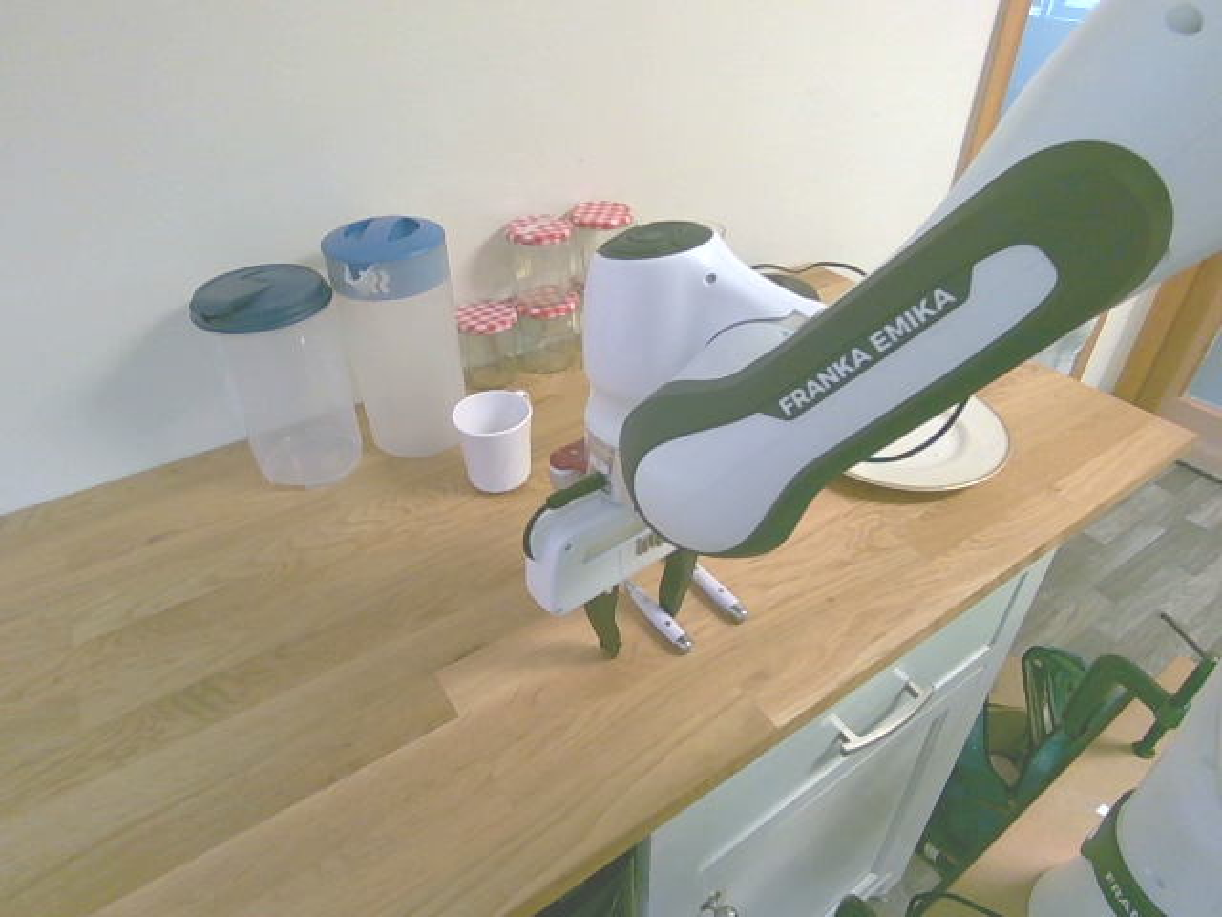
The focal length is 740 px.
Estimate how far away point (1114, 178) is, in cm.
24.6
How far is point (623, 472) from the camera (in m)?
0.49
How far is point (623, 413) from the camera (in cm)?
46.7
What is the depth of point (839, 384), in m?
0.31
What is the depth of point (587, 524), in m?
0.50
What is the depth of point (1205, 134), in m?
0.25
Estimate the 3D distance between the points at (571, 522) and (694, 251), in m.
0.19
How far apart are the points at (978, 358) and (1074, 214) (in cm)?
5.7
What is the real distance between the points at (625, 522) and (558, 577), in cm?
6.1
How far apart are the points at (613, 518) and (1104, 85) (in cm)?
34.9
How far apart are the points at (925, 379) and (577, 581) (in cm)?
29.3
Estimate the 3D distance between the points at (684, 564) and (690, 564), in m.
0.008
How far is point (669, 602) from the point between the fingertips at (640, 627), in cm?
3.4
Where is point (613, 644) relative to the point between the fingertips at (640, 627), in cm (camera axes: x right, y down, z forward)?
-2.3, 0.6, -3.6
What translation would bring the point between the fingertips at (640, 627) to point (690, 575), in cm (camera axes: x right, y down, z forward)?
4.1, -4.6, -1.1
